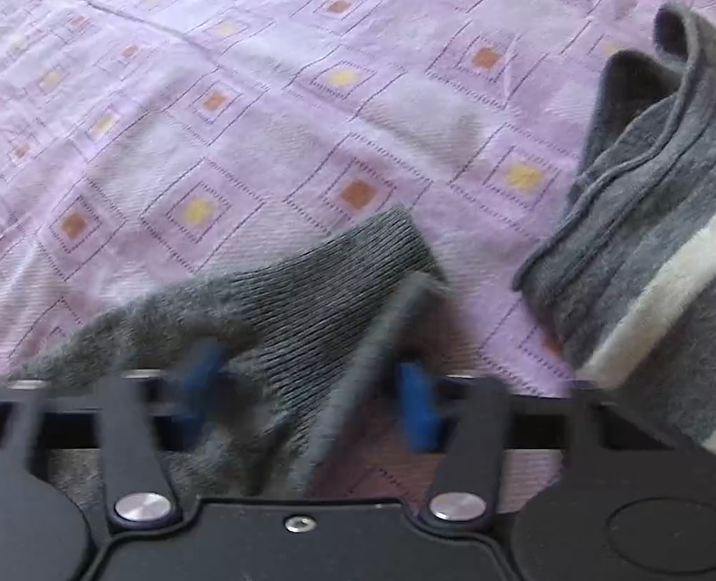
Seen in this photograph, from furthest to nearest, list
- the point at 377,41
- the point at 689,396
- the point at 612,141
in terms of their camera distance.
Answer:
1. the point at 377,41
2. the point at 612,141
3. the point at 689,396

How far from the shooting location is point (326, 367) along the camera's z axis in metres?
0.15

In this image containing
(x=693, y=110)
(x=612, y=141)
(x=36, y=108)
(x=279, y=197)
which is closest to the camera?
(x=693, y=110)

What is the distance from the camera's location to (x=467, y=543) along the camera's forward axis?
0.06 meters

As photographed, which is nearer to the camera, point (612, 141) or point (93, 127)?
point (612, 141)

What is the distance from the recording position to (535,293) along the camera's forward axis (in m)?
0.14

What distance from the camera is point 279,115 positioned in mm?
205

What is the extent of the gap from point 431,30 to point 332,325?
0.462 ft

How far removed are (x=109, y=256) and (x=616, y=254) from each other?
0.576ft

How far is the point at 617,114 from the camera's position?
161mm

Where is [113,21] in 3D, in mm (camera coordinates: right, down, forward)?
(-148, -163, 272)

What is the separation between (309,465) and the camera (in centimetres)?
14.0

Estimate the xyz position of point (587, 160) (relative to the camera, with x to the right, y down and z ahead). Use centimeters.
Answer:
(7.6, -4.0, 16.0)

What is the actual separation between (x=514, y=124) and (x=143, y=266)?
146 mm

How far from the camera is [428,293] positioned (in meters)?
0.15

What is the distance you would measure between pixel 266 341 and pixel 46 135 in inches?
7.21

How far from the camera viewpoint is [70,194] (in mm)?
210

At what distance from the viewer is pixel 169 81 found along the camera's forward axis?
0.23 m

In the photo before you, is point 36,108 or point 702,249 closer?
point 702,249

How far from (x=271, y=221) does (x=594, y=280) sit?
0.357ft

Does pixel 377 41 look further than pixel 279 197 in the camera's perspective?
Yes

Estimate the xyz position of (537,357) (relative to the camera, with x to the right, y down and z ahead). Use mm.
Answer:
(52, 20, 147)

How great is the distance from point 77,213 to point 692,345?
0.23m
